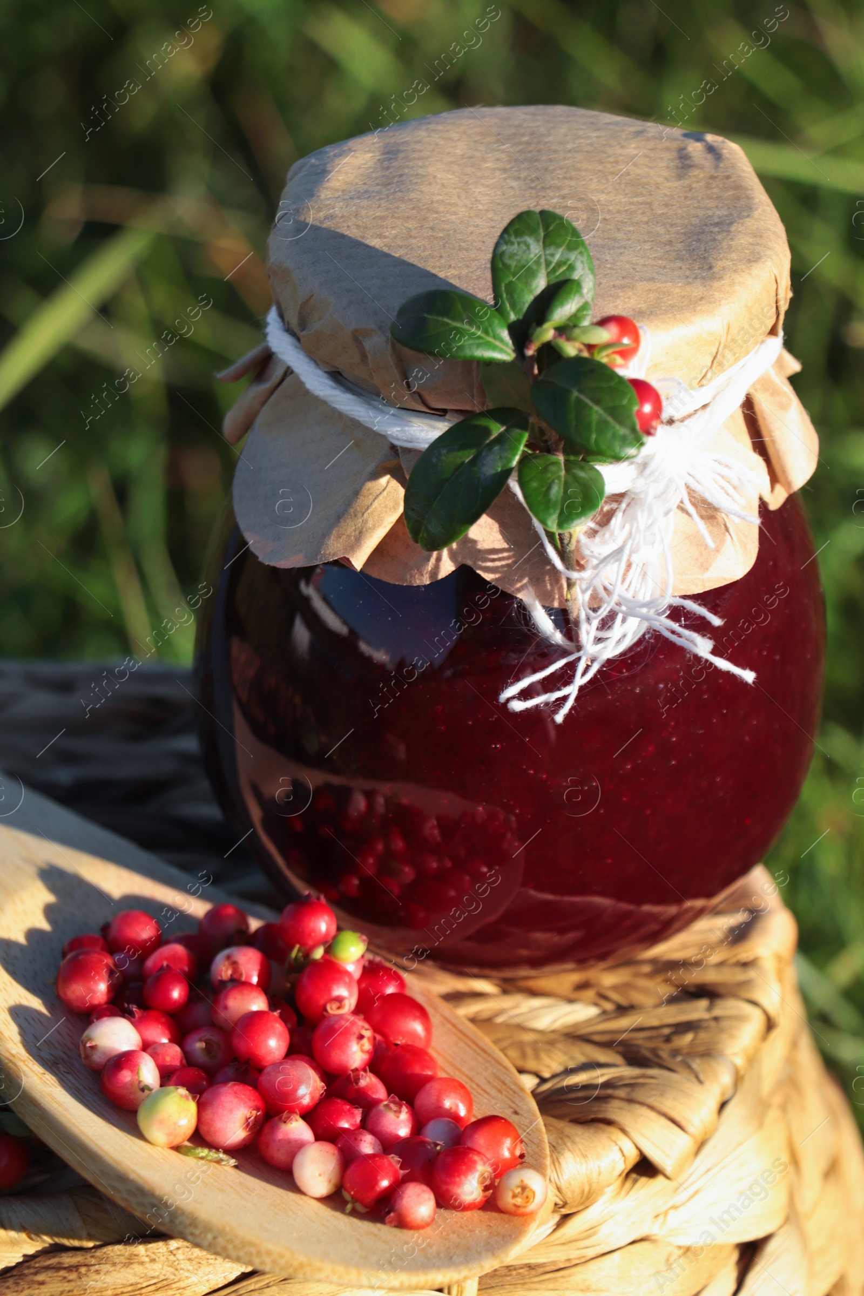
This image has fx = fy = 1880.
Query: Tell me how far into the scene the point at column 469, row 855 sits, measured from the camera.
Result: Depth: 27 cm.
Query: Is the glass jar at column 494, row 782 less than 40 cm from the camera? Reply YES or NO.
Result: YES.
Query: Estimate the true distance between the green leaf at column 463, row 476 and the jar of red jam at column 451, row 627.
Result: Around 3 cm, point to point.
Query: In this picture, how far from the camera is the crumpled paper lid?
Result: Roughly 26 cm.
Query: Taking 41 cm as the threshold, is the jar of red jam at column 451, row 627 beyond it from the camera? Reply YES or NO.
Result: NO.
Query: I need to know: is the green leaf at column 463, row 476 nearer the camera than the point at column 271, row 746 is? Reply YES or NO.
Result: YES.
Query: How far from the camera would you say the white twine is?
Result: 25 cm.
